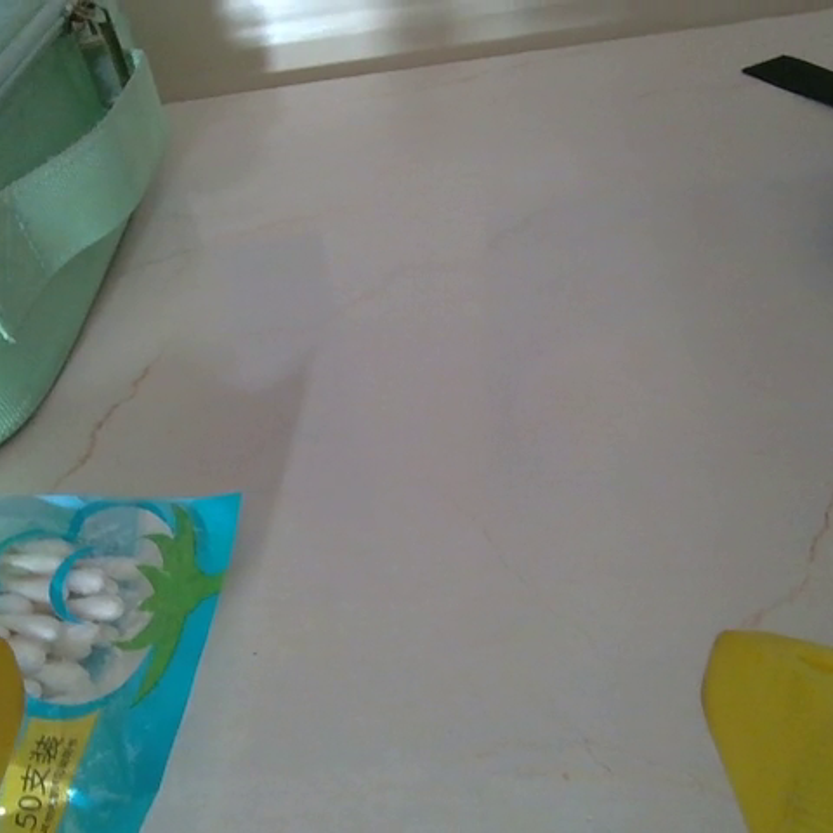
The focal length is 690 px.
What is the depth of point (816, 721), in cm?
7.2
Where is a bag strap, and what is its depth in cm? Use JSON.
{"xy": [78, 195], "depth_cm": 23.6}
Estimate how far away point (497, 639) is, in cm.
15.9
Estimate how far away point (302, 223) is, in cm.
28.8
